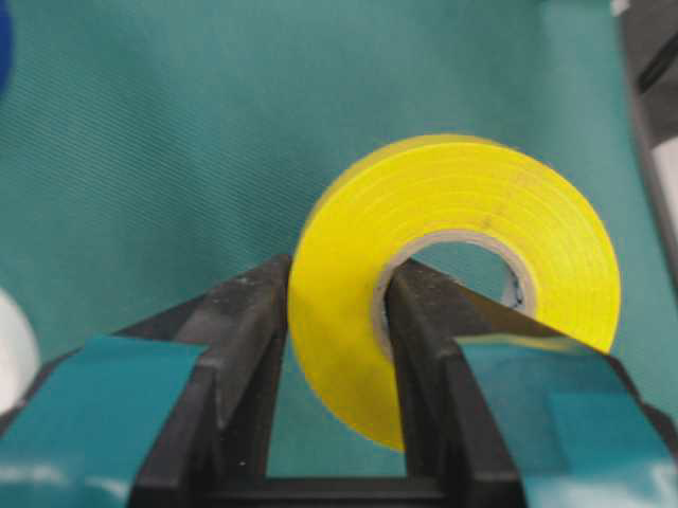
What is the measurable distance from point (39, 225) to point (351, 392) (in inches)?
5.36

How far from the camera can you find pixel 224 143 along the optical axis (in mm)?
225

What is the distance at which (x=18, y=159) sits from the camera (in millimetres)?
223

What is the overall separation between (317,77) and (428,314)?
0.433ft

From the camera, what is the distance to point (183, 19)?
0.217 meters

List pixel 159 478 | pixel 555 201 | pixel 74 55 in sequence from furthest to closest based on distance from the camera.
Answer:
pixel 74 55 > pixel 555 201 > pixel 159 478

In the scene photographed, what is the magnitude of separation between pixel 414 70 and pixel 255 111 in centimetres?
5.4

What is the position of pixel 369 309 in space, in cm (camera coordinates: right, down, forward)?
(0.8, 1.3, 14.2)

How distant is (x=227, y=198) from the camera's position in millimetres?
229

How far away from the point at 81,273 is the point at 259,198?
0.067m

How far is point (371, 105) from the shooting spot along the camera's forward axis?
0.224 meters

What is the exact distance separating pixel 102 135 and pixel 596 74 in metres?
0.166

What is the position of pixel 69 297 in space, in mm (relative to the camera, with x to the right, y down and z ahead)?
(-90, 17, 233)

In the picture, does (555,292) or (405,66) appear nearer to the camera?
(555,292)

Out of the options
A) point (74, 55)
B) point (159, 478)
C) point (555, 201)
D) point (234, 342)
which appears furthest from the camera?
point (74, 55)

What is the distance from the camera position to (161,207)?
0.228m

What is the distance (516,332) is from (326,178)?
5.22 inches

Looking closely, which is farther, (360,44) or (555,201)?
(360,44)

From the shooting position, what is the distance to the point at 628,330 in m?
0.241

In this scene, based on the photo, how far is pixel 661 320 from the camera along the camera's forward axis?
0.241m

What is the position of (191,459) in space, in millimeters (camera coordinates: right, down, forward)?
(-15, 23, 75)

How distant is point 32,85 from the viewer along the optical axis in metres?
0.219

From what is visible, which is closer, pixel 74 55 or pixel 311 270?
pixel 311 270
